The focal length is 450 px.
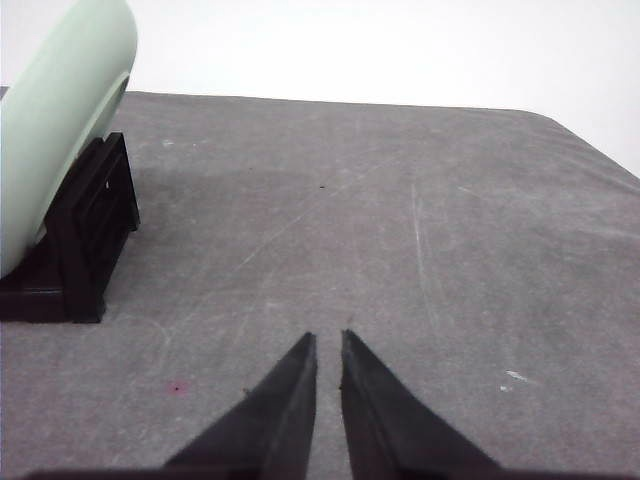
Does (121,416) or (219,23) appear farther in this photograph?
(219,23)

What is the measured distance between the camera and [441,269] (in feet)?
1.16

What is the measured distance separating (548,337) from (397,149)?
31.6cm

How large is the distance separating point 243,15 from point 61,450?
0.58 m

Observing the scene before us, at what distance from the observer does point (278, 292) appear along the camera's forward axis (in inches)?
12.43

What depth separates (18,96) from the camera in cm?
18.8

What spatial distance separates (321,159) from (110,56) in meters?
0.30

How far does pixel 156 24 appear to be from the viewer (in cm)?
62.9

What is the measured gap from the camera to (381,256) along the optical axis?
36.1 cm

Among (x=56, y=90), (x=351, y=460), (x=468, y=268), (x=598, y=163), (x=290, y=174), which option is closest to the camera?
(x=351, y=460)

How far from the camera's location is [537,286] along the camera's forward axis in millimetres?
342

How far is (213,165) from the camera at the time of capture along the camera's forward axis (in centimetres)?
47.9

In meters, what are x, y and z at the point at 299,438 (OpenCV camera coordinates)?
(-0.006, 0.039, 0.089)

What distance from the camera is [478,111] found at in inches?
28.15

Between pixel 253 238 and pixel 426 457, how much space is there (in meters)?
0.31

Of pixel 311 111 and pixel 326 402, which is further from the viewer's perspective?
pixel 311 111

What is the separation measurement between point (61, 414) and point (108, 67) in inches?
6.93

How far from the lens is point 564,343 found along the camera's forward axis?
0.29 meters

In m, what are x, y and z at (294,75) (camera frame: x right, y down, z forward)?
(-0.051, -0.243, 0.673)

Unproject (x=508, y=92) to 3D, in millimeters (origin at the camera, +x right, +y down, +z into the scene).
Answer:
(275, -224, 696)

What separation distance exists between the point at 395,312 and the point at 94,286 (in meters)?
0.19

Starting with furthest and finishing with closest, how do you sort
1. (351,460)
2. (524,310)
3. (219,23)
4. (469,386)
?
(219,23) > (524,310) > (469,386) > (351,460)

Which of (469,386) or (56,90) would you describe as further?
(469,386)
